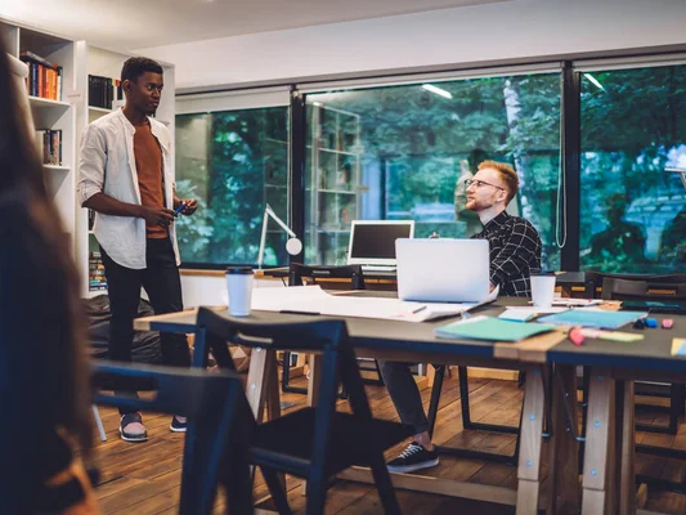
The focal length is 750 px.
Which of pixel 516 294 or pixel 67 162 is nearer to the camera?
pixel 516 294

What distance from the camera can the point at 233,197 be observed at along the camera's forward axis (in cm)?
657

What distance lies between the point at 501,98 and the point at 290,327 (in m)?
4.50

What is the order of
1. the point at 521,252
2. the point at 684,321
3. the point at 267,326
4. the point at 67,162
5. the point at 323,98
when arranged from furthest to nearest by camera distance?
the point at 323,98, the point at 67,162, the point at 521,252, the point at 684,321, the point at 267,326

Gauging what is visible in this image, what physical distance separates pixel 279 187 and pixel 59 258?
18.5 feet

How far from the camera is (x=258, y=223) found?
21.2 feet

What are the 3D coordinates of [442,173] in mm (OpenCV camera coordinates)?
(768, -654, 5824)

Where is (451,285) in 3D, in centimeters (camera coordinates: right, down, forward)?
(31, 8, 212)

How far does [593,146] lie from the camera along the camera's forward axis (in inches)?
204

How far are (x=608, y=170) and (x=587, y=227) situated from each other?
0.41 m

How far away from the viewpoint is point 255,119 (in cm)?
637

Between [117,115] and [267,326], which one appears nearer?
[267,326]

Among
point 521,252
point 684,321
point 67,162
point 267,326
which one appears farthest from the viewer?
point 67,162

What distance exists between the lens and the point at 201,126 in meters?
6.60

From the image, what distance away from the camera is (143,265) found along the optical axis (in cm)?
308

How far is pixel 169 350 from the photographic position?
3142 millimetres

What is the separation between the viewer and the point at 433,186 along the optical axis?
5.86 meters

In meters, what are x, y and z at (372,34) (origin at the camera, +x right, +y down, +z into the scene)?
(0.22, -1.65, 5.53)

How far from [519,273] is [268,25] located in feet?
11.9

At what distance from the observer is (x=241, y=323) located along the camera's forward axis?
1431 millimetres

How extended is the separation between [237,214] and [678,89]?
141 inches

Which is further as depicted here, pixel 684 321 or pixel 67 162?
pixel 67 162

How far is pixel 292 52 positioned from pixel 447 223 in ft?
5.89
